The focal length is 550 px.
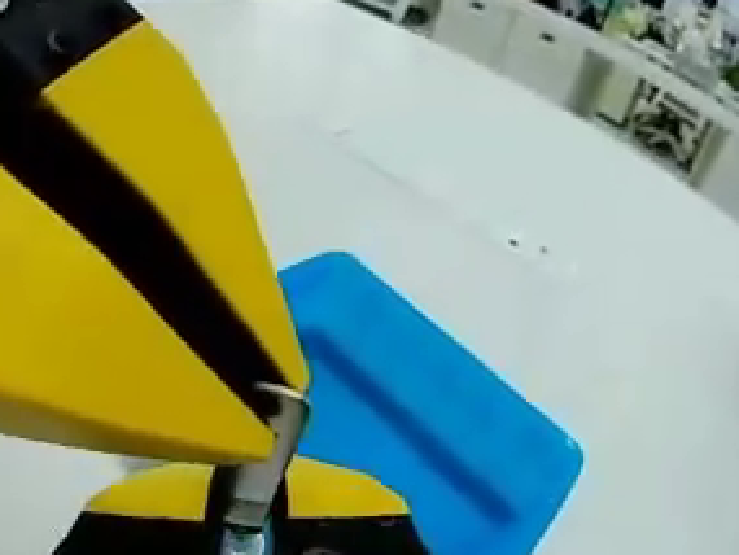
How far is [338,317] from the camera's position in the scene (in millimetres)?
300

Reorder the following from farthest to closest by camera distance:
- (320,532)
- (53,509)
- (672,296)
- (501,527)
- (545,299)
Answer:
(672,296)
(545,299)
(501,527)
(53,509)
(320,532)

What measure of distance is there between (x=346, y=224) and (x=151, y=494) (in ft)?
1.10

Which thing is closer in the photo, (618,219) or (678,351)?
(678,351)

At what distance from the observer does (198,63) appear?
57.1 centimetres

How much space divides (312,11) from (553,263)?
0.70m

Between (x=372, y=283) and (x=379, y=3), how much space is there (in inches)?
96.55

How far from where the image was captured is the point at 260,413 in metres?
0.07

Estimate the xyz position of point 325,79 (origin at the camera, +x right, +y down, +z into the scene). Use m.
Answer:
(-0.050, -0.243, 0.644)

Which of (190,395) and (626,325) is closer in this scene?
(190,395)

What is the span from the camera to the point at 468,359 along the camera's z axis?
0.26 meters

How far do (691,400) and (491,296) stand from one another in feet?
0.64

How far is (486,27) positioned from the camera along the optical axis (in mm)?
2202

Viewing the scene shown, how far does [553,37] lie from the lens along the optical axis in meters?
2.06

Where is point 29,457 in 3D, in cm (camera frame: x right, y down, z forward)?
(-13.7, 8.4, 19.3)

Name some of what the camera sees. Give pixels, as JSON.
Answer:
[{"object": "tweezers", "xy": [258, 462]}]

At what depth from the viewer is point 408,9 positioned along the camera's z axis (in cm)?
230.0

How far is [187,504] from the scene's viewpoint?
0.275 ft
